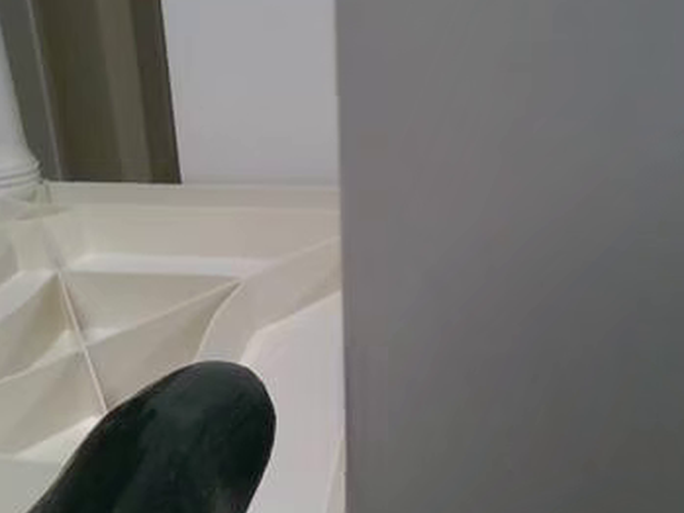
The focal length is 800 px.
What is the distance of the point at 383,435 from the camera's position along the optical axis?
64 mm

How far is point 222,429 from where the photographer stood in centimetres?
8.2

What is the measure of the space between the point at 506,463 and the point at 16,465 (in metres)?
0.24

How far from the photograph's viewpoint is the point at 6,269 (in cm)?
47.6

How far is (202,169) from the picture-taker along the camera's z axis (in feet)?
1.74

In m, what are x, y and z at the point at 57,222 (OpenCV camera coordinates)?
(-0.176, -0.021, 0.505)

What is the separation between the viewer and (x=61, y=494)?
0.222ft

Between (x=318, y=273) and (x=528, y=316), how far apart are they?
377 millimetres

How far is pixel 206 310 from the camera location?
0.39 m

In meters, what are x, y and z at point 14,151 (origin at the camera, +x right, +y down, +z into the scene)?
(-0.218, -0.069, 0.545)

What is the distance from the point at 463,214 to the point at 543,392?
0.01 metres

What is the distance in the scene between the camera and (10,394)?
318mm

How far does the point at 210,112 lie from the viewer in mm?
522

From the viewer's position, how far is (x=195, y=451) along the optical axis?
0.08 metres

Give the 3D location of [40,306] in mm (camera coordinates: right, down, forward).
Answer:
(-155, 26, 416)

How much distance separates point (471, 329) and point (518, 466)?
11mm
